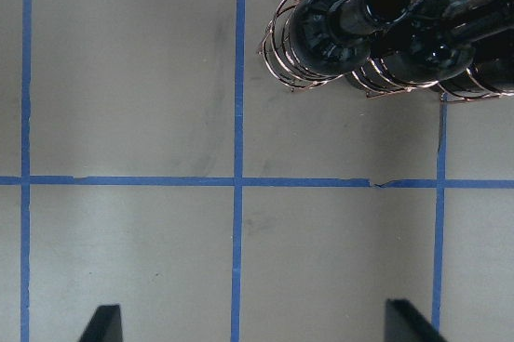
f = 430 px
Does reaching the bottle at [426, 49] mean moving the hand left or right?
right

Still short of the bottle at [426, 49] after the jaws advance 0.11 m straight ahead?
Yes

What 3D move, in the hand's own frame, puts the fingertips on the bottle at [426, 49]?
Right by 0.148 m, up by 0.122 m and forward by 0.183 m

